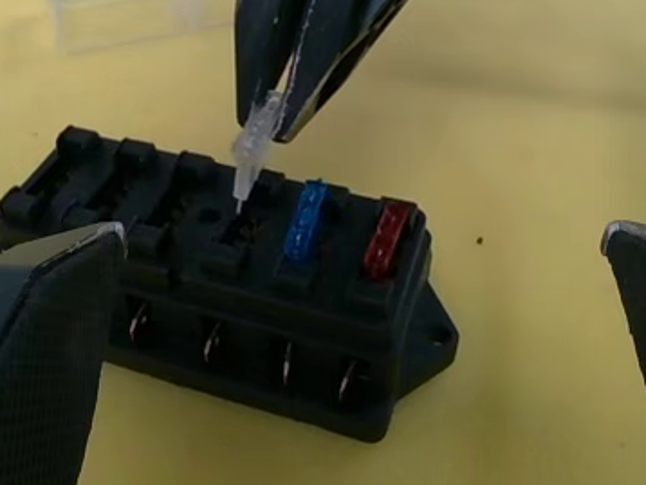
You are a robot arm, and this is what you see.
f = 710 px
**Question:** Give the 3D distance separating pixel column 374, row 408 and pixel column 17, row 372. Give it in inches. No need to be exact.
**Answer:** 4

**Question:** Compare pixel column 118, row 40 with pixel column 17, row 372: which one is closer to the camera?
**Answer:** pixel column 17, row 372

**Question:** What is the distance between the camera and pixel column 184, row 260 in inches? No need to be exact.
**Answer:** 6

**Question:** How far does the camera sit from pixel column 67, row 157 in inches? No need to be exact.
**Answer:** 6

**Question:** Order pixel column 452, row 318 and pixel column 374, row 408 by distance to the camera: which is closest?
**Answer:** pixel column 374, row 408

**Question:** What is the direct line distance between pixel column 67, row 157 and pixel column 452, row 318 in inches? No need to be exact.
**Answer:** 4

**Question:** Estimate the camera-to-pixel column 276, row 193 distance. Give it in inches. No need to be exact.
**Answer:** 6

